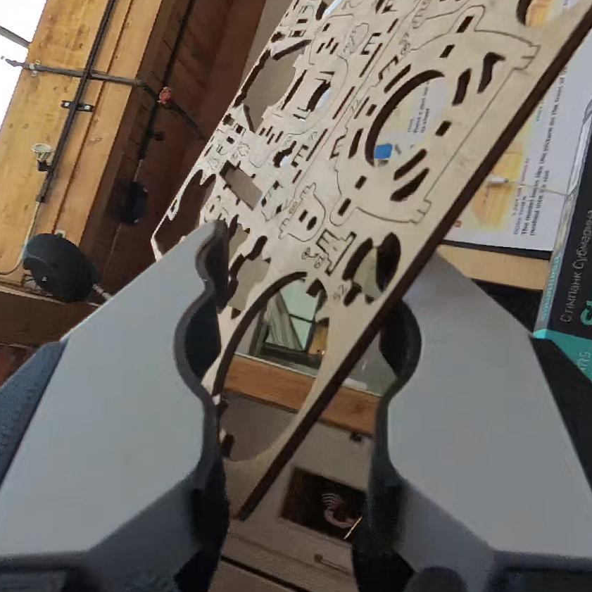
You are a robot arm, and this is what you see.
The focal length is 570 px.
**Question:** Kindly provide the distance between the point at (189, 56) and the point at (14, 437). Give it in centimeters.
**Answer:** 485

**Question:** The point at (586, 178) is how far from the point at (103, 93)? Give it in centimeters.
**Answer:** 366

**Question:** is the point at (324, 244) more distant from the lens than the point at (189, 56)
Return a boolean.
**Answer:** False

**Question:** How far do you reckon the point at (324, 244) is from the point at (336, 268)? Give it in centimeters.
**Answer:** 1

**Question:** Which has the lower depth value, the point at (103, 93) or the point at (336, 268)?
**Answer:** point at (336, 268)

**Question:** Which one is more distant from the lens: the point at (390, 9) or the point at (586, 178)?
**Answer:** point at (586, 178)

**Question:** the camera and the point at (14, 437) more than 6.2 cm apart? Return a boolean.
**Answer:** True

